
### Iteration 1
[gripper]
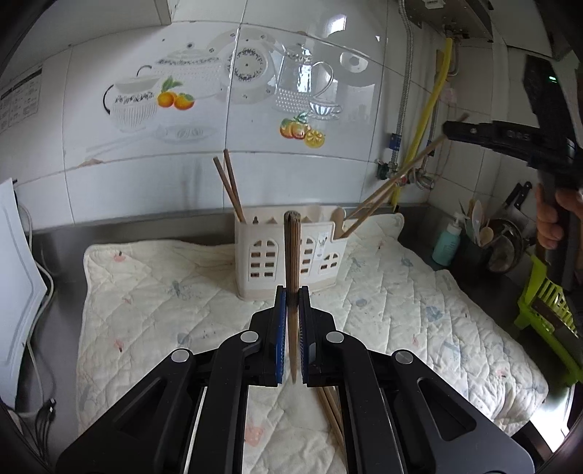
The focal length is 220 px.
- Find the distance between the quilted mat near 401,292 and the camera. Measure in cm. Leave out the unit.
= 42.6
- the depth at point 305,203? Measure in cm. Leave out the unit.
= 48.8
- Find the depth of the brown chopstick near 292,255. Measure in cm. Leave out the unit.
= 10.8
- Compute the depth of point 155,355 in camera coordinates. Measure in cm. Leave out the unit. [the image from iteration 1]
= 23.2
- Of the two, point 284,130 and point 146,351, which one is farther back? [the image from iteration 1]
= point 284,130

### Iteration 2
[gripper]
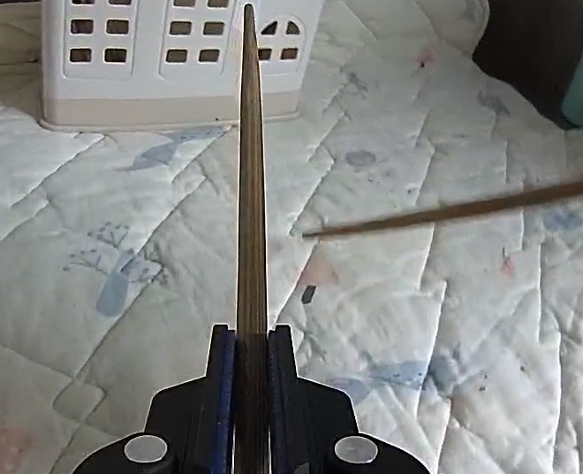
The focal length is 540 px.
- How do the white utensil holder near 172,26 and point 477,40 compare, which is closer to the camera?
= white utensil holder near 172,26
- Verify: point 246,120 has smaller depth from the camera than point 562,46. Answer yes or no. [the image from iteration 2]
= Yes

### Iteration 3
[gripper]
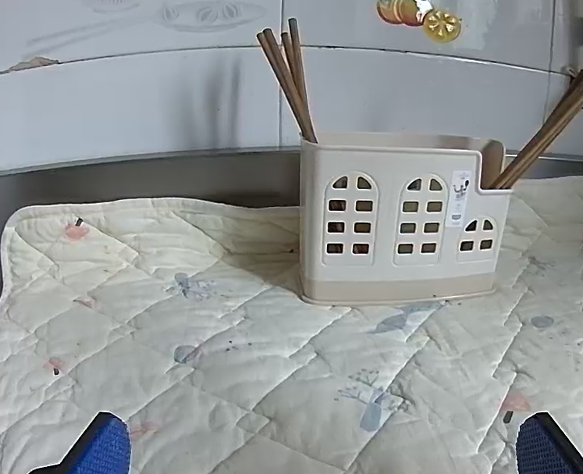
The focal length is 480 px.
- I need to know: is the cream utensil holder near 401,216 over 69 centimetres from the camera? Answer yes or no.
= No
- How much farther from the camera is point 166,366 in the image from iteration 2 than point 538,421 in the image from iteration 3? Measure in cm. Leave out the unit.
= 12.9
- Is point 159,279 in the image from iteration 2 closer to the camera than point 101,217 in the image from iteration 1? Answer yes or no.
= Yes
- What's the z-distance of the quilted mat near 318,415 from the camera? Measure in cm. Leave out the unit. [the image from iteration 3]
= 29.0
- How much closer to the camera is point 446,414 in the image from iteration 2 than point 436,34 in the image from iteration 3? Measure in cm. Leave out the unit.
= 25.5
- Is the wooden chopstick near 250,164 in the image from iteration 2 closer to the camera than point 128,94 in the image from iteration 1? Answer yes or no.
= Yes
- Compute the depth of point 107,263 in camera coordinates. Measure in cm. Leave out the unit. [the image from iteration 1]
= 31.2
